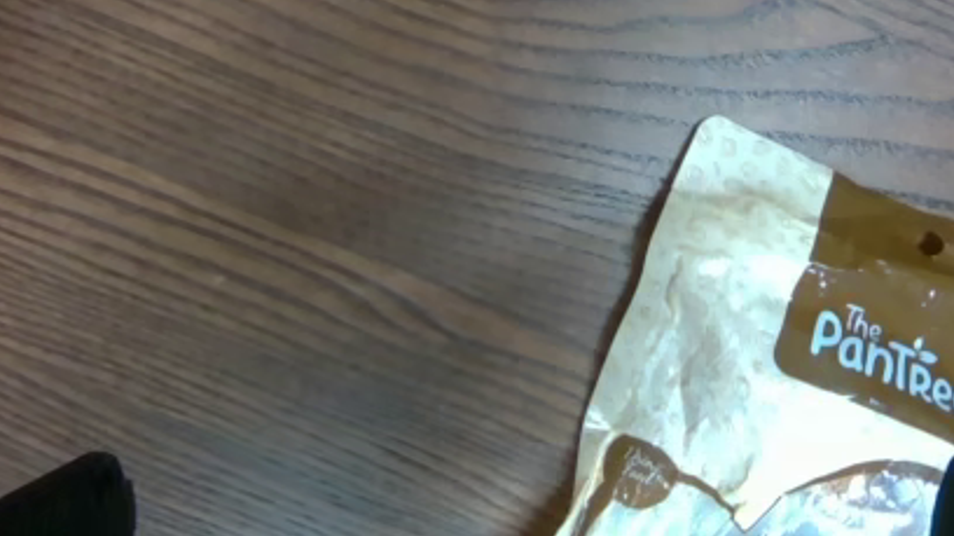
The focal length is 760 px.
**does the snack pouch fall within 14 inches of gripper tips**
Yes

